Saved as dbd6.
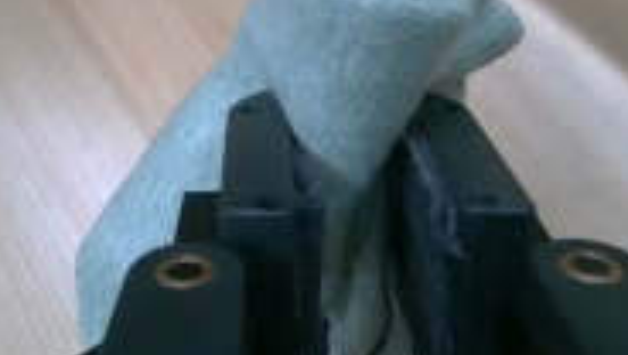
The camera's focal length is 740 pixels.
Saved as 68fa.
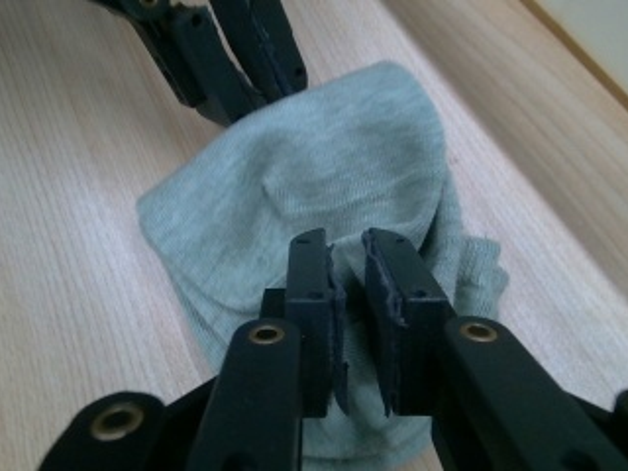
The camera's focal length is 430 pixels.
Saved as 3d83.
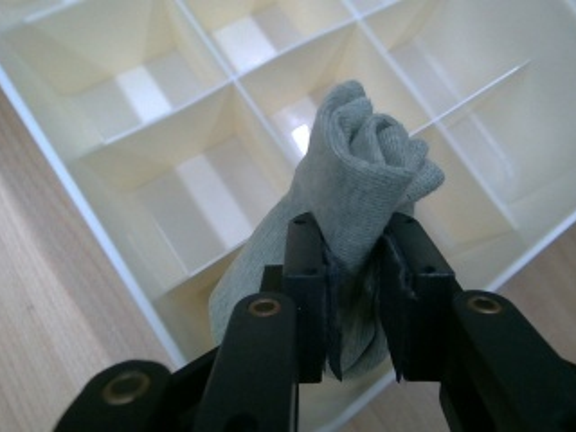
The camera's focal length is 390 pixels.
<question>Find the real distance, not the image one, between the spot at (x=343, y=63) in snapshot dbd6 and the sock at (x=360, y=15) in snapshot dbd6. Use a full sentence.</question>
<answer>Between the spot at (x=343, y=63) in snapshot dbd6 and the sock at (x=360, y=15) in snapshot dbd6, the distance is 0.6 cm.</answer>
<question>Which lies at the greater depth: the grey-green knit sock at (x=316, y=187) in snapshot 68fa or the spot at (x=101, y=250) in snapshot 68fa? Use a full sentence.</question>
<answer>Between the spot at (x=101, y=250) in snapshot 68fa and the grey-green knit sock at (x=316, y=187) in snapshot 68fa, the one that lies farther from the camera is the spot at (x=101, y=250) in snapshot 68fa.</answer>
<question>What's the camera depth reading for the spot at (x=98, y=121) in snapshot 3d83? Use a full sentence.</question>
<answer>Relative to the camera, the spot at (x=98, y=121) in snapshot 3d83 sits at a depth of 19.6 cm.</answer>
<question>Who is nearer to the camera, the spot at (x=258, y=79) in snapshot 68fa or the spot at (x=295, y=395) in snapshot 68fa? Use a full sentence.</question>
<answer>Between the spot at (x=258, y=79) in snapshot 68fa and the spot at (x=295, y=395) in snapshot 68fa, the lens is nearest to the spot at (x=295, y=395) in snapshot 68fa.</answer>
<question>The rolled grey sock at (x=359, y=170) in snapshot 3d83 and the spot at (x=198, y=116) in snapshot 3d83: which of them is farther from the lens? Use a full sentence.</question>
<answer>Ranking the rolled grey sock at (x=359, y=170) in snapshot 3d83 and the spot at (x=198, y=116) in snapshot 3d83 by depth, the farther comes out as the spot at (x=198, y=116) in snapshot 3d83.</answer>
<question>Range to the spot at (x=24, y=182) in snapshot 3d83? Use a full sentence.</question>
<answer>Relative to the camera, the spot at (x=24, y=182) in snapshot 3d83 sits at a depth of 18.8 cm.</answer>
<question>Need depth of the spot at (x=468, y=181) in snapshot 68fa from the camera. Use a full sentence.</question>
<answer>The distance from the camera to the spot at (x=468, y=181) in snapshot 68fa is 13.3 cm.</answer>
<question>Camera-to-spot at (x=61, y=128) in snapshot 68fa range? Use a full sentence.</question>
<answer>From the lens, the spot at (x=61, y=128) in snapshot 68fa is about 14.5 cm away.</answer>
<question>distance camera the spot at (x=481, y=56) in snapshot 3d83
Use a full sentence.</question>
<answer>The depth of the spot at (x=481, y=56) in snapshot 3d83 is 20.0 cm.</answer>
